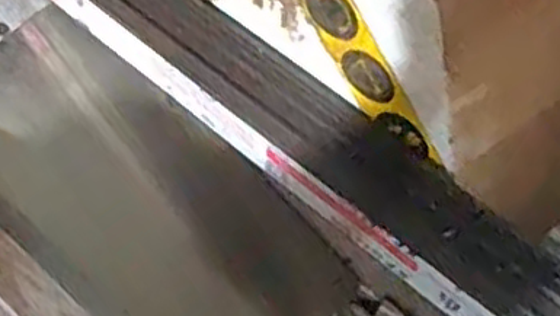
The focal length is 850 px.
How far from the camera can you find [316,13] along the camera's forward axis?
1.756ft

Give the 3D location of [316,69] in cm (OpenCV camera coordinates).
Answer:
(2.4, -6.0, 57.6)

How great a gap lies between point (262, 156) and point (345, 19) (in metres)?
0.129

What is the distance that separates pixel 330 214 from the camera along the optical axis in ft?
1.949

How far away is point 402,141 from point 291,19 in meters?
0.107

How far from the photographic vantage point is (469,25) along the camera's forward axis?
1.603 ft

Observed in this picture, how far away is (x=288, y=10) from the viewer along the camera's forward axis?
21.86 inches

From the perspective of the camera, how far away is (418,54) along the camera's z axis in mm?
494

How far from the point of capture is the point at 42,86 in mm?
716

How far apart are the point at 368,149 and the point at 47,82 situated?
298 mm

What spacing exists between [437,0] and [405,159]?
0.457 ft

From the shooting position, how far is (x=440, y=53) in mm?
484

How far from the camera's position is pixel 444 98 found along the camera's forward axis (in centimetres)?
50.6

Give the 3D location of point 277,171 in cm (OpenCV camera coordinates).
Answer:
(-0.2, 0.9, 60.4)

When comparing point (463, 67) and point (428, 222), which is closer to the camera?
point (463, 67)

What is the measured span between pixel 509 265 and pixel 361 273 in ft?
0.794

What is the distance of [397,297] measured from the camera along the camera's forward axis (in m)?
0.743

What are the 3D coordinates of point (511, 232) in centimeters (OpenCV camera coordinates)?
(14.1, 4.5, 53.8)

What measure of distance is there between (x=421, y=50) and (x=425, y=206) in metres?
0.117
